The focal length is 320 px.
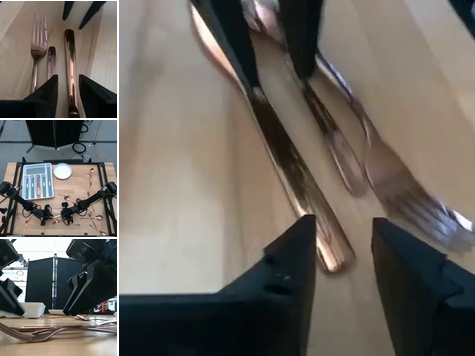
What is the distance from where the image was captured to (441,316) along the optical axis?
0.06 metres

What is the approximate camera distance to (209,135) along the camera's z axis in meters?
0.16

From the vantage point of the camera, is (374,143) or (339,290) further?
(374,143)

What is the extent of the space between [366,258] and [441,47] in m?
0.18

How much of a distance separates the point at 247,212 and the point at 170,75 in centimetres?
9.2

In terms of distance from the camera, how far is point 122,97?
0.16 metres

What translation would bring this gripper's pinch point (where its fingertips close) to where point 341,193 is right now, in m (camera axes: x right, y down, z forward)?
(0.003, -0.013, 0.039)

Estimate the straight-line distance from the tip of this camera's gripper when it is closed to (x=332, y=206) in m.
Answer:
0.04

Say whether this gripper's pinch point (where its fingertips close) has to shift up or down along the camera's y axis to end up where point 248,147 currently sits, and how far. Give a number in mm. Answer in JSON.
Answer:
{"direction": "up", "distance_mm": 35}

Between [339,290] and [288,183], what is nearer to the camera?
[339,290]

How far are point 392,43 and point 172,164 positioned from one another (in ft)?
0.56

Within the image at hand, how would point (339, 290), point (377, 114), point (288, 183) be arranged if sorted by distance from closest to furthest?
point (339, 290), point (288, 183), point (377, 114)

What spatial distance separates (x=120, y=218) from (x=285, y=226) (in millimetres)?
64

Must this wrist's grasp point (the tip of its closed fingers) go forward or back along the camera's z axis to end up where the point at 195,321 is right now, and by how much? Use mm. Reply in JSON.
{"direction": "back", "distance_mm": 73}

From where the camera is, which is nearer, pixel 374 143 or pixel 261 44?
pixel 374 143

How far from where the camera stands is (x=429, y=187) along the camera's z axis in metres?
0.15

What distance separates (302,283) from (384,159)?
0.353 ft

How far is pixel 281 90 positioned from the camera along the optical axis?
0.592ft

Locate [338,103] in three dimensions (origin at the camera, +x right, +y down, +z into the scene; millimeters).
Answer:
(23, -42, 180)

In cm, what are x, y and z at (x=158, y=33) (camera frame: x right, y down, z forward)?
(-8.2, -8.6, 19.5)

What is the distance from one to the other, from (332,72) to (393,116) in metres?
0.04

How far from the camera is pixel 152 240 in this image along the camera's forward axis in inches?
4.92

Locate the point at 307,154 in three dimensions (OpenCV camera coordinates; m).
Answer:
(0.005, -0.011, 0.158)

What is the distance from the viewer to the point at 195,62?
0.18 metres

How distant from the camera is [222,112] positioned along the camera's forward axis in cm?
16.7

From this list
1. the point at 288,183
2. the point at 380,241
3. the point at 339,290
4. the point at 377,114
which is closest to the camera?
the point at 380,241

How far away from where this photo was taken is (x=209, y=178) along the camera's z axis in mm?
144
